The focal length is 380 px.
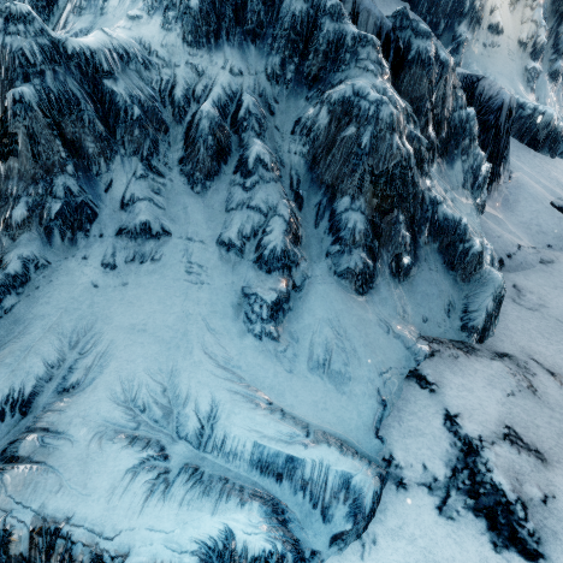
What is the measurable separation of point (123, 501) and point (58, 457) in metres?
0.67

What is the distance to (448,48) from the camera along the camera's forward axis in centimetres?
1437

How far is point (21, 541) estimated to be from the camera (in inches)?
114

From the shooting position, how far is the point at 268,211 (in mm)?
5239

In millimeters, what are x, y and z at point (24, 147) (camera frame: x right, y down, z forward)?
(-2794, -1481, 4374)

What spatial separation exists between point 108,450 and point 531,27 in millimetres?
20882

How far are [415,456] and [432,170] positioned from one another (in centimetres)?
590

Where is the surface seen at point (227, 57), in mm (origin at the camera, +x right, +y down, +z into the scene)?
(-831, -3548, 5977)

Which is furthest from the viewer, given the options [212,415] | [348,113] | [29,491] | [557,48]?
[557,48]

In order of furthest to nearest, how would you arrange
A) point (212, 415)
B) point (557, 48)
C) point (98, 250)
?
point (557, 48), point (98, 250), point (212, 415)

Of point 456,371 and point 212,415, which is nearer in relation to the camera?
point 212,415

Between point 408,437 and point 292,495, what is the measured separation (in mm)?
1559

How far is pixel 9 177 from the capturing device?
4.48 metres

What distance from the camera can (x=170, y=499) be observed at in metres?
3.06

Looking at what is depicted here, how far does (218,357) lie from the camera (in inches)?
167

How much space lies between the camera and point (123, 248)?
4742 millimetres

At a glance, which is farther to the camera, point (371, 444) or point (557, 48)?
point (557, 48)

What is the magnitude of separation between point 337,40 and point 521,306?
19.6ft

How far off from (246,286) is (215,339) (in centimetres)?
78

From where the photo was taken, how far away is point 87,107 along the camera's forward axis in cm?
464

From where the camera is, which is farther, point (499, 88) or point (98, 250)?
point (499, 88)

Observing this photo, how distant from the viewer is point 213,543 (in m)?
2.95

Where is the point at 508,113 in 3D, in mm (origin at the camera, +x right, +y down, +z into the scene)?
(5939, -4397, 9430)
